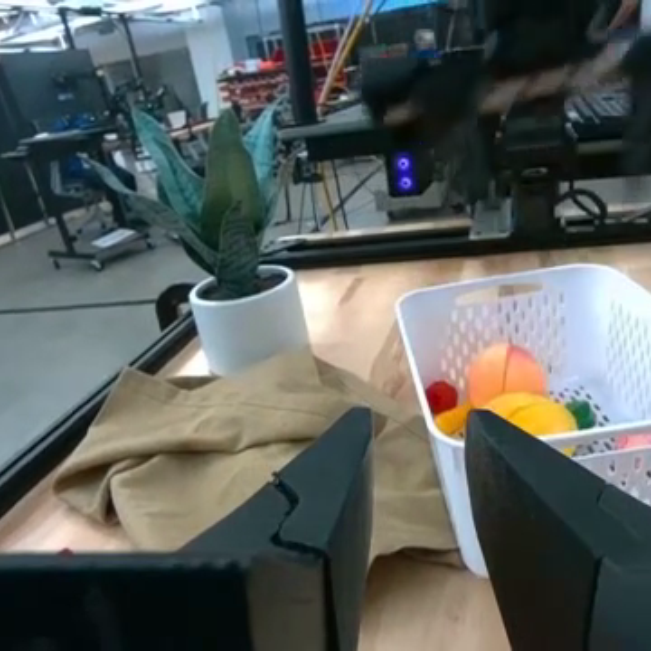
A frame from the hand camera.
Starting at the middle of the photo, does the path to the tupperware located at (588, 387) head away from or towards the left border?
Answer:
away from
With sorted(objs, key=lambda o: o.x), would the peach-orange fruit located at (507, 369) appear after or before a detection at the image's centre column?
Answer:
after
